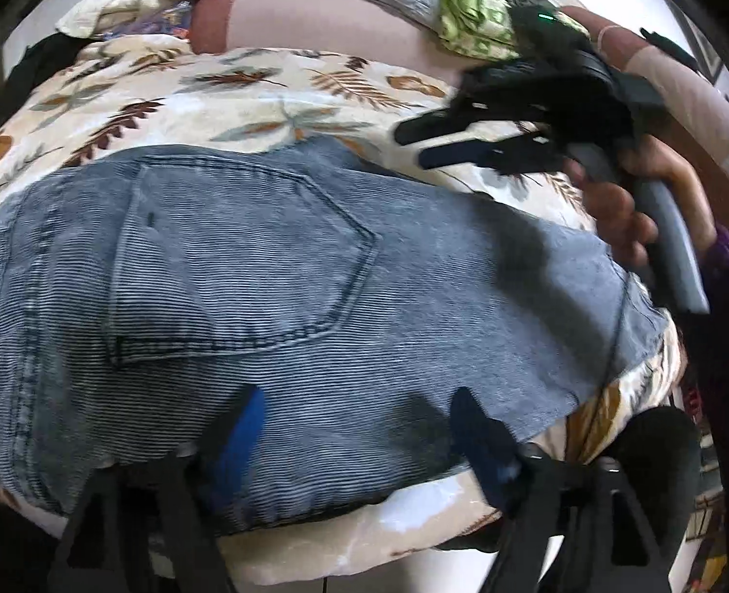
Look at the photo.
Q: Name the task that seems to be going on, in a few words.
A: Folding a pair of jeans
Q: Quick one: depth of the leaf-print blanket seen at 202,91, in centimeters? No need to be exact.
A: 26 centimetres
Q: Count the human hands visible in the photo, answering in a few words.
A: One hand
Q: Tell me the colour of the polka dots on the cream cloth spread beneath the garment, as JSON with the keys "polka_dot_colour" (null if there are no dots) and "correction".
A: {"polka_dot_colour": null, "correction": "The cream cloth has a leaf print, not polka dots."}
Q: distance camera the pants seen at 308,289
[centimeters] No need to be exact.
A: 13 centimetres
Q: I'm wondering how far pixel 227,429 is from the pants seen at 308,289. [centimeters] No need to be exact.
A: 7 centimetres
